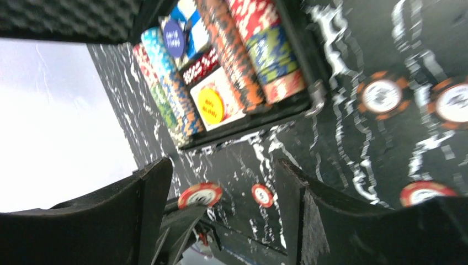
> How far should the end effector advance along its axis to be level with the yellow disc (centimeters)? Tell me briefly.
The approach depth from the fingertips to the yellow disc is about 15.0 cm.
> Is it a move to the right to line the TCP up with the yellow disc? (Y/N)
N.
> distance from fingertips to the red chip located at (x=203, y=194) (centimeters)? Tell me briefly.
Straight-line range from the fingertips to the red chip located at (x=203, y=194): 7.4 cm.
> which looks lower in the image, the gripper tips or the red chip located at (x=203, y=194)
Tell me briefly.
The red chip located at (x=203, y=194) is lower in the image.
